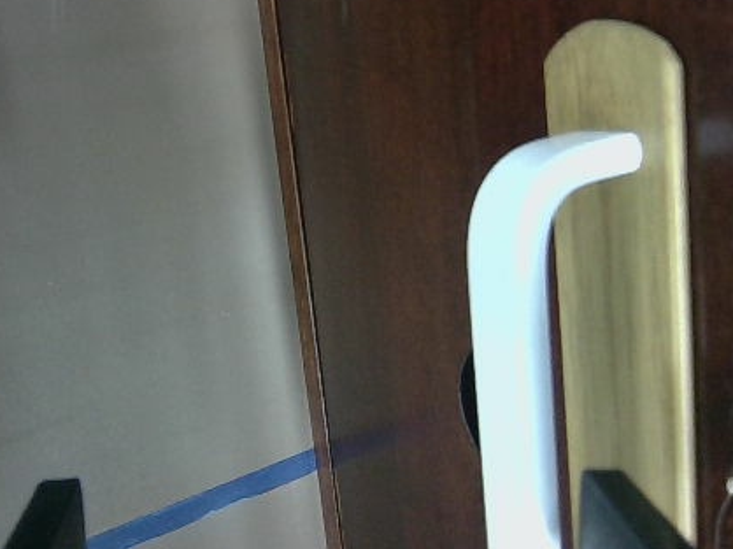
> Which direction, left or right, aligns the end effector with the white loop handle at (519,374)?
right
